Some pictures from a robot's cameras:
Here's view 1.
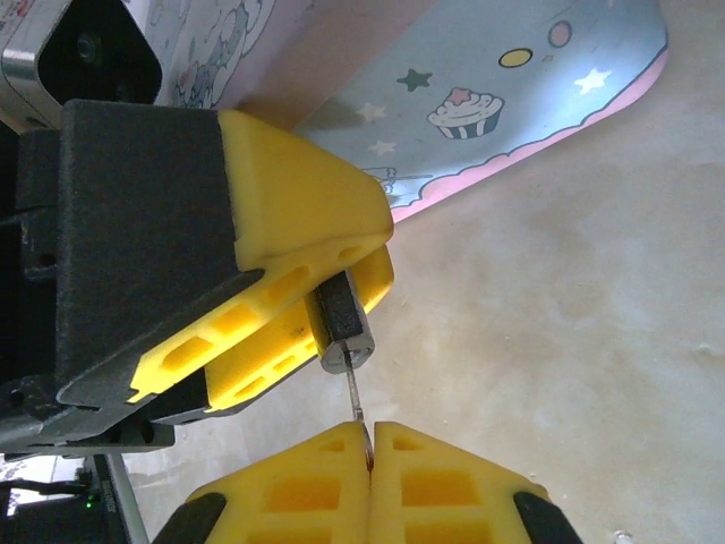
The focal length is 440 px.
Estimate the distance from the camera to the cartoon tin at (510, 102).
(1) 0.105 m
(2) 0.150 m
1
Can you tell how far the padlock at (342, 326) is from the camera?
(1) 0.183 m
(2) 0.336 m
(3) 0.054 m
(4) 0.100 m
4
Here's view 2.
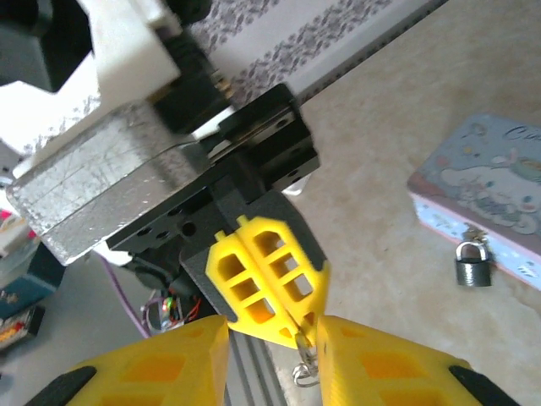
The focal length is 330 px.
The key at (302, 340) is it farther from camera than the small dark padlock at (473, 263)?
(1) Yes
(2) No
2
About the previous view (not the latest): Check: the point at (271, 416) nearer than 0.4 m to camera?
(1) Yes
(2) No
1
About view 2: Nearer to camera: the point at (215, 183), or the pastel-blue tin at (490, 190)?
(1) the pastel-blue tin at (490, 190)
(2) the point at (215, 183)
2
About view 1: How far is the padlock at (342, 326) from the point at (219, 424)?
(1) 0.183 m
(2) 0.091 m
1
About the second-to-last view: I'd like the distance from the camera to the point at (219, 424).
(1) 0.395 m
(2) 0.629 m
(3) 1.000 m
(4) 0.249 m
4
